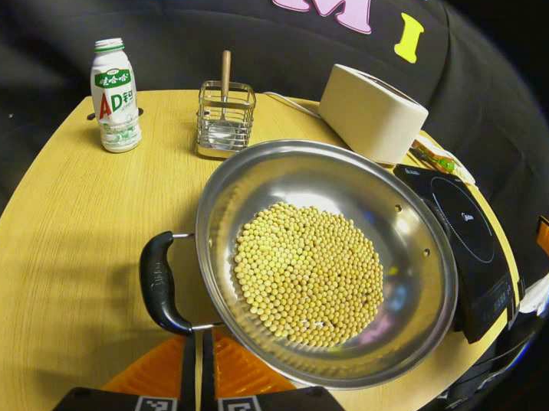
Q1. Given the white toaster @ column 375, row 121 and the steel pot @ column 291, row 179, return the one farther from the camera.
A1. white toaster

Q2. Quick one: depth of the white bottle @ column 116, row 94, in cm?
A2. 24.1

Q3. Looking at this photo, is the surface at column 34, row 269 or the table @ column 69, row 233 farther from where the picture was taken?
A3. table @ column 69, row 233

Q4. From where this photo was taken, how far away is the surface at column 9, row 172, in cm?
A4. 40.8

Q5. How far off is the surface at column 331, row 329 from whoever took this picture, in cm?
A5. 20.3

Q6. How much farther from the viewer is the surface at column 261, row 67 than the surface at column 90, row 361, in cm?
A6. 49.5

